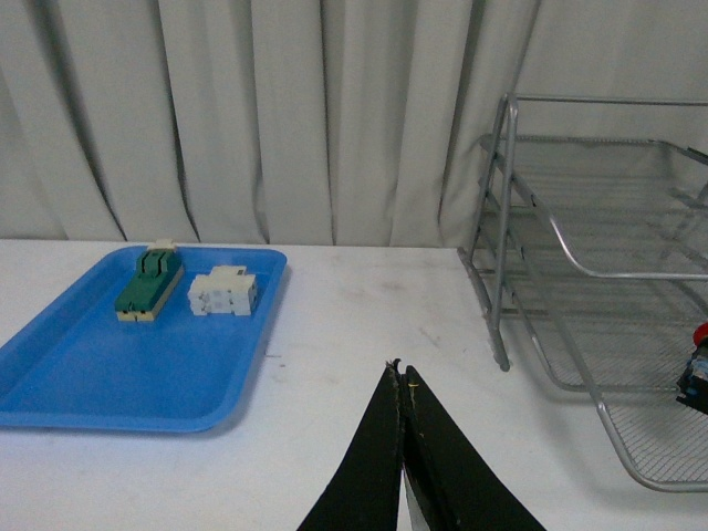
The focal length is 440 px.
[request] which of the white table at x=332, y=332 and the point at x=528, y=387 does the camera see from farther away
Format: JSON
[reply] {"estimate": "white table at x=332, y=332"}
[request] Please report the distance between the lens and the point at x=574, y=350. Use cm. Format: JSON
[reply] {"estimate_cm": 35.2}
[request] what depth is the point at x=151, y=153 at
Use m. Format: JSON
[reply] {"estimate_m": 0.637}
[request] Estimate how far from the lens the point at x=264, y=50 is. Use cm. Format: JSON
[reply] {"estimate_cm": 55.0}
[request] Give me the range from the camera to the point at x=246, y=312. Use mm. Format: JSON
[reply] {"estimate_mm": 557}
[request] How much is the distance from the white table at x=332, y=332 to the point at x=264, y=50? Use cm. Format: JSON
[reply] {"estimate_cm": 36.2}
